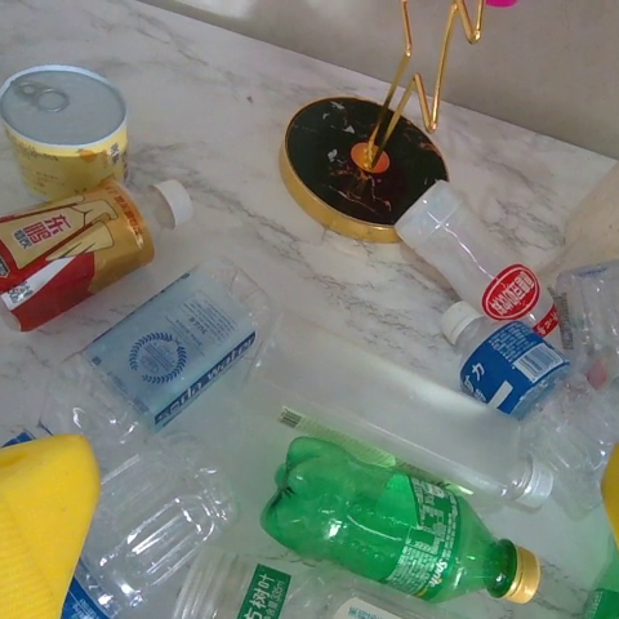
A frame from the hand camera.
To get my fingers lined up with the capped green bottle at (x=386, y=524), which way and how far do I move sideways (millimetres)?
19 millimetres to the right
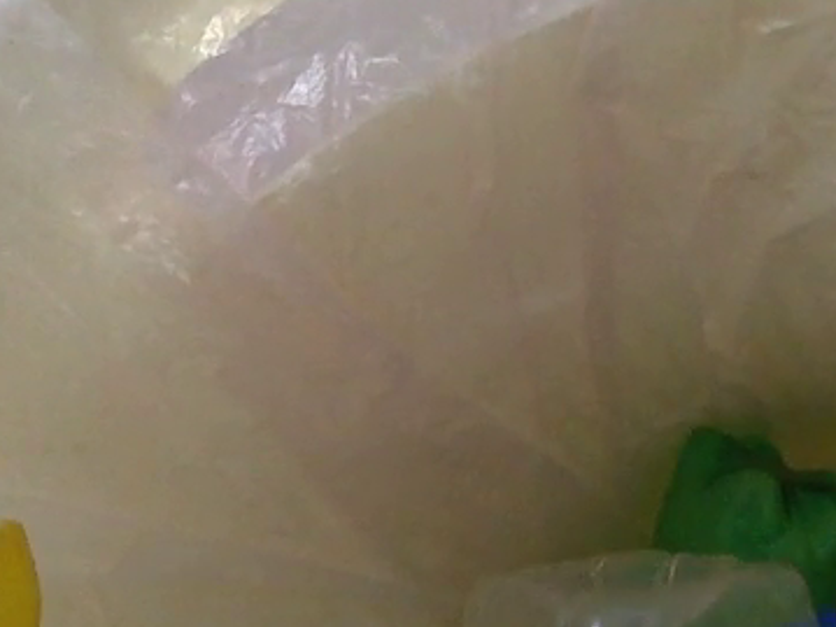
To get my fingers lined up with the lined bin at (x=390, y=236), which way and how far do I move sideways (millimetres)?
10 millimetres to the left
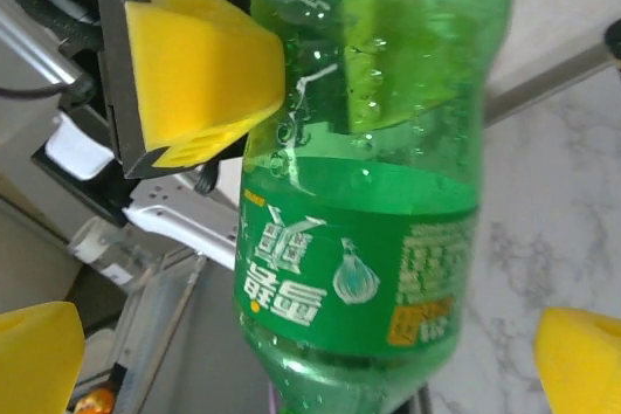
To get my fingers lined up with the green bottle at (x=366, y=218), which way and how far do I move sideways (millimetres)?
11 millimetres to the right
